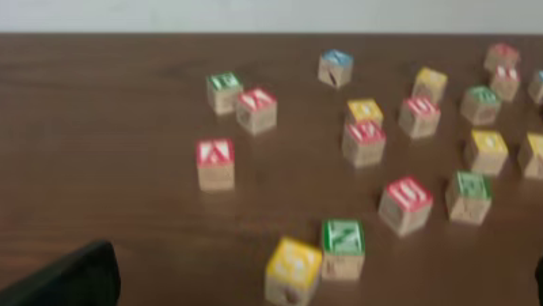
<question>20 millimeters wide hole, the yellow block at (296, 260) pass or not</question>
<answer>Nope</answer>
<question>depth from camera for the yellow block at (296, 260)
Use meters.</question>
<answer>Looking through the camera, the yellow block at (296, 260) is about 0.30 meters away.</answer>
